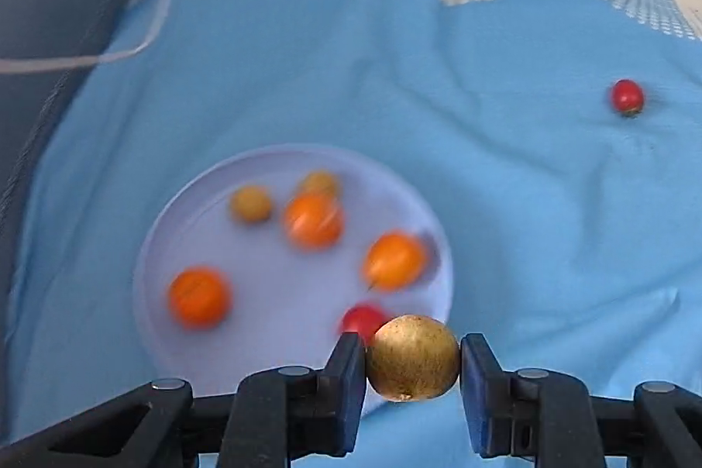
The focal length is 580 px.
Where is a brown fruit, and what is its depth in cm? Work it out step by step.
Position in the image: (413, 358)
Edge pixels: (413, 314), (413, 401)
Size in pixels = 401 - 314 = 87 px
Real size ≈ 2.1 cm
Depth = focal length · real size / size in pixels = 580 · 2.1 / 87 = 14.0 cm
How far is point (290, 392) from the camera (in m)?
0.10
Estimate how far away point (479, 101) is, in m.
0.47
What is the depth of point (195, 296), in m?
0.31
